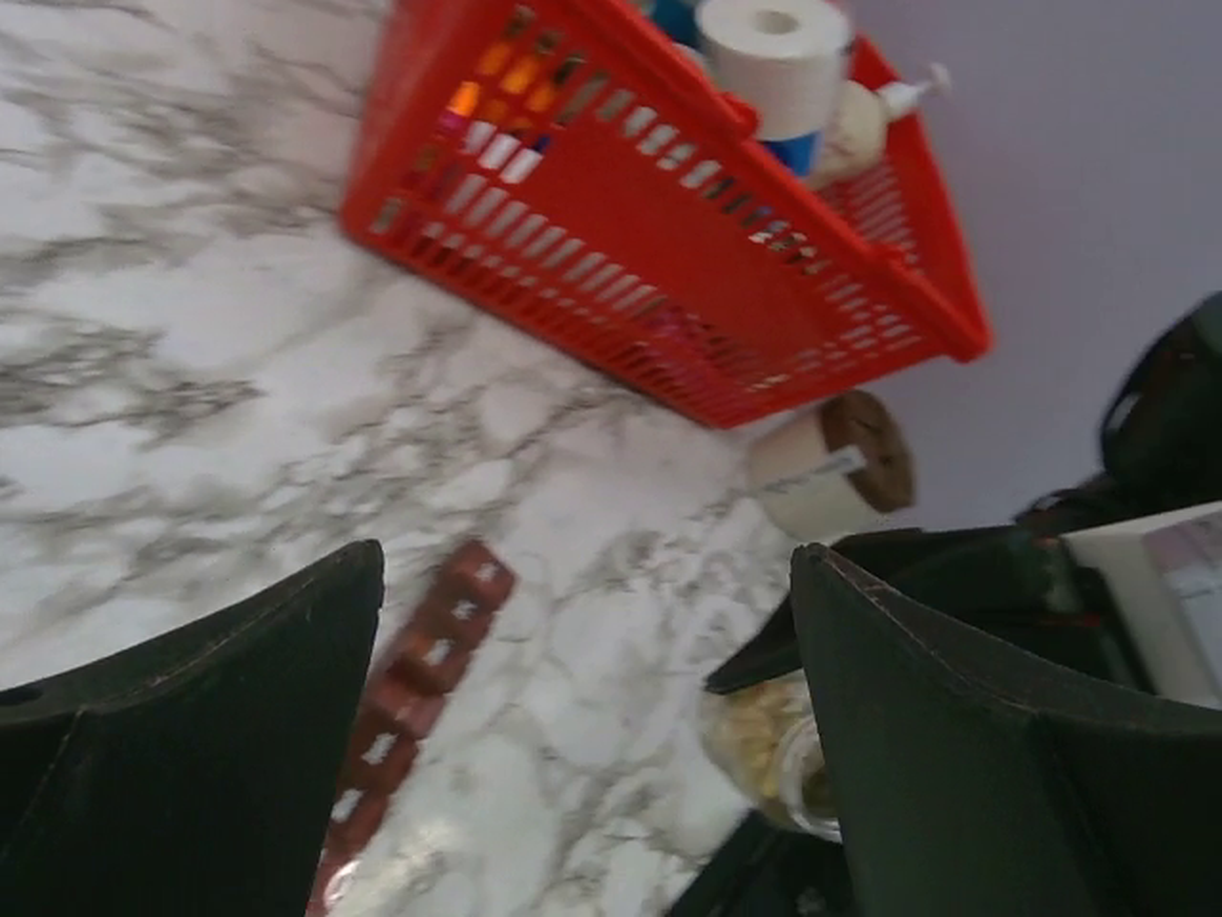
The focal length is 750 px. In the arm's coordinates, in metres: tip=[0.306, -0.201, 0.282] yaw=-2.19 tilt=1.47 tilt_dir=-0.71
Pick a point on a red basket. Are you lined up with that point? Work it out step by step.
Red basket: pixel (554, 163)
Spot straight below the gripper: (200, 759)
Offset right in the image ≈ 0.059 m
Offset up in the image ≈ 0.299 m
Image right, in the arm's axes = (cos(yaw), sin(yaw)) = (cos(-2.19), sin(-2.19)) = (-0.580, -0.814)
Image up, in the arm's axes = (-sin(yaw), cos(yaw)) = (0.814, -0.580)
Move = offset right * image right + offset up * image up = 0.059 * (-0.580, -0.814) + 0.299 * (0.814, -0.580) = (0.209, -0.221) m
Target = tip + move = (0.306, -0.201) + (0.209, -0.221) = (0.515, -0.422) m
Distance to move = sqrt(0.209^2 + (-0.221)^2) = 0.304 m
Lined up (within 0.02 m)? 0.304 >= 0.02, so no
